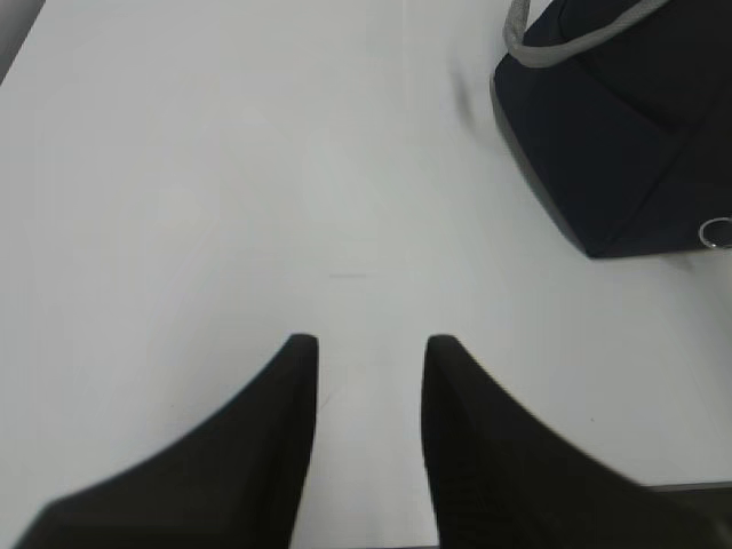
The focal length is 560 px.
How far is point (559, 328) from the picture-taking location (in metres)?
0.374

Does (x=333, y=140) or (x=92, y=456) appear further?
(x=333, y=140)

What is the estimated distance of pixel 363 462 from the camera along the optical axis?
32.4cm

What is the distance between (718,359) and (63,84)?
57.5 centimetres

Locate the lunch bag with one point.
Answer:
[618,127]

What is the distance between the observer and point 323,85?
53.6 centimetres

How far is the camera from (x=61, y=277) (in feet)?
1.306

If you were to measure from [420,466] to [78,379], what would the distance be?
0.217 m

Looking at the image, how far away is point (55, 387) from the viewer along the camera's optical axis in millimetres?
351

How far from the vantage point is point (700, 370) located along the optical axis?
0.356m

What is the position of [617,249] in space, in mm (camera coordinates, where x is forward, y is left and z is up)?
(399, -177, 4)

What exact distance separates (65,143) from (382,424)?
1.170ft

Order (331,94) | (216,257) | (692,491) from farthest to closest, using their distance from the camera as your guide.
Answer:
(331,94) > (216,257) > (692,491)

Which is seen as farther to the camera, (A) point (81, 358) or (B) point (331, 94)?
(B) point (331, 94)

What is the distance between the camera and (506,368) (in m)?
0.359

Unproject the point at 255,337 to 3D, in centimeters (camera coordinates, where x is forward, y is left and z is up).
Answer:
(37.3, 7.3, -5.4)

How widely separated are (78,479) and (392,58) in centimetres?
44.3

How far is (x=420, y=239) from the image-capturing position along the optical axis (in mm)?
422
